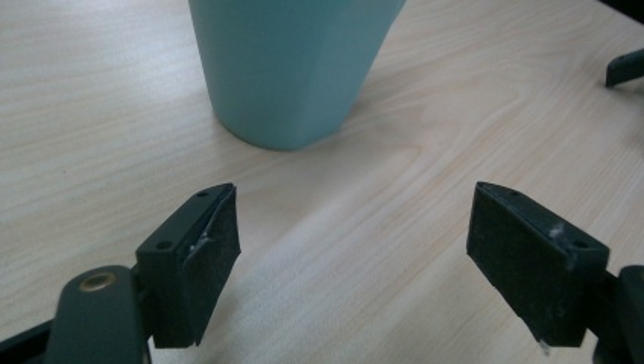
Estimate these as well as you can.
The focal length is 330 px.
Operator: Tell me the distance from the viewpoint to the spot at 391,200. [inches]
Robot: 6.2 in
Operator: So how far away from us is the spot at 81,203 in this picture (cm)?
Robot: 12.5 cm
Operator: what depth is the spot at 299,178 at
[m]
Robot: 0.154 m
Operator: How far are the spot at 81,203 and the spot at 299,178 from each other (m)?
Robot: 0.088 m
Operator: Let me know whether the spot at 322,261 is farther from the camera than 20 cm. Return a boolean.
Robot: False
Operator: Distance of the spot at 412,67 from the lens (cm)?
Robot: 23.1 cm
